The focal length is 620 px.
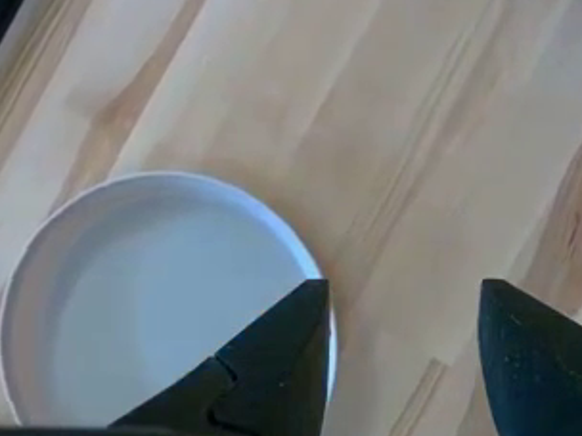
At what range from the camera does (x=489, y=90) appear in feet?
1.09

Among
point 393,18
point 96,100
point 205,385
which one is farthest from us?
point 96,100

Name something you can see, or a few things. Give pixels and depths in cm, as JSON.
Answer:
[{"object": "cream plate", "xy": [154, 301], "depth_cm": 36.5}]

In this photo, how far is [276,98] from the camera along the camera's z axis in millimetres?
352

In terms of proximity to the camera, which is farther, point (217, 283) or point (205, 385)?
point (217, 283)

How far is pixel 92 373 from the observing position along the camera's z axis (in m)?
0.37

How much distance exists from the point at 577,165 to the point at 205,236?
0.21 m

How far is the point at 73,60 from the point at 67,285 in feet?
0.43

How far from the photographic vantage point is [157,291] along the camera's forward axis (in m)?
0.36

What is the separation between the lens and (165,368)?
365 millimetres

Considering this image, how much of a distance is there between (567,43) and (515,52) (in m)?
0.03

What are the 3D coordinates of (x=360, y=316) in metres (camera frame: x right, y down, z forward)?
(0.040, 0.055, 0.346)

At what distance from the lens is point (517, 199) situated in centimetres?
33.0

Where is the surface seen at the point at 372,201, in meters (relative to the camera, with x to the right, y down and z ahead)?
(0.046, -0.009, 0.344)

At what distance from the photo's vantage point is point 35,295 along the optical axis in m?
0.37

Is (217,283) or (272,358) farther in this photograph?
(217,283)

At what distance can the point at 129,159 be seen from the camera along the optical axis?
0.37 metres

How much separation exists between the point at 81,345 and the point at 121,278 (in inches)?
1.80
